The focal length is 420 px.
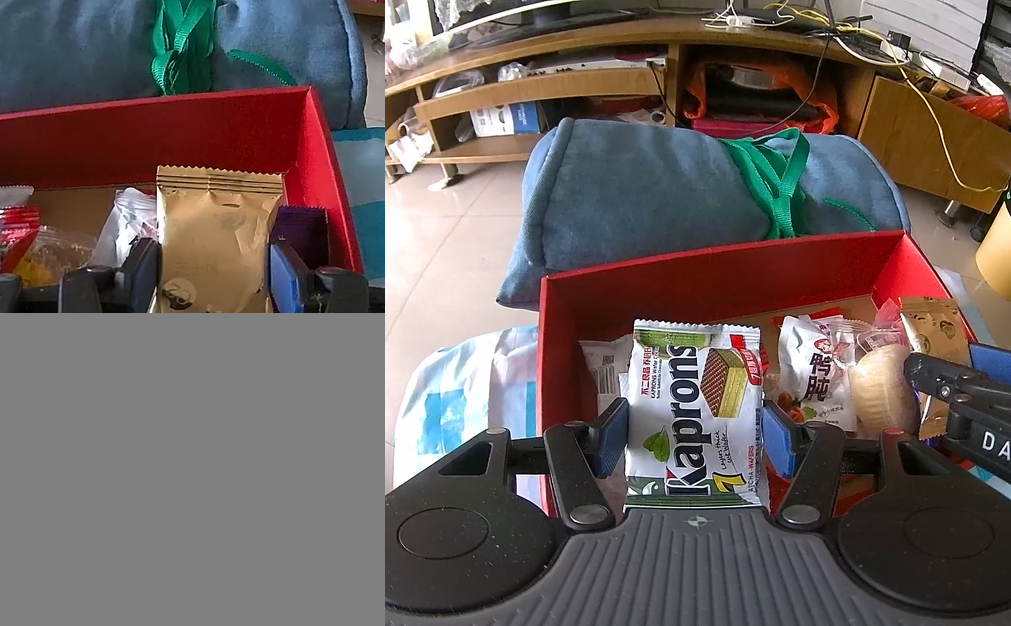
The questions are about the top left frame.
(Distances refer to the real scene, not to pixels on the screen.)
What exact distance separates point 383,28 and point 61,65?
72.0cm

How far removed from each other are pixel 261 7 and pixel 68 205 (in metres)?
0.222

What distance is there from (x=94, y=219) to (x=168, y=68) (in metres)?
0.117

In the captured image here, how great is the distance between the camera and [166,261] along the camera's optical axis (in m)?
0.143

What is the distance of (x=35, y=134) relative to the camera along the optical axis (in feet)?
0.921

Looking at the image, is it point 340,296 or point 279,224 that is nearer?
point 340,296

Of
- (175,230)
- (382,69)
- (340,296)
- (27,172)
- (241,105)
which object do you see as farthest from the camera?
(382,69)

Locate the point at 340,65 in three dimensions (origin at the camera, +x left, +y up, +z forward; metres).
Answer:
(-0.110, 0.068, 0.300)

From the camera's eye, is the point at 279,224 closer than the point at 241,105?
Yes

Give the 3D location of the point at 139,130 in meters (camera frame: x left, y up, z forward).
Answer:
(0.034, 0.016, 0.277)

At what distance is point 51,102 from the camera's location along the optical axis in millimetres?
295

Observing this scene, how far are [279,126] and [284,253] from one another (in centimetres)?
15.9

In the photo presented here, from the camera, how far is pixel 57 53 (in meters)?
0.305

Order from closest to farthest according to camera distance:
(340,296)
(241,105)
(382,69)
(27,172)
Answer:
(340,296) → (241,105) → (27,172) → (382,69)

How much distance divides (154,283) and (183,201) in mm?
34

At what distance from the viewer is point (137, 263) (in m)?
0.121

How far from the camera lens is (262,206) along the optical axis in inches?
5.94

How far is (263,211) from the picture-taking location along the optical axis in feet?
0.491

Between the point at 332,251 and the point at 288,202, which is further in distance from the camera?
the point at 288,202

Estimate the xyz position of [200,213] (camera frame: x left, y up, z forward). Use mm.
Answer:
(-3, -20, 151)

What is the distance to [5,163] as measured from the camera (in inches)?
11.81

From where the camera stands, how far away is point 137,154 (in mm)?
290
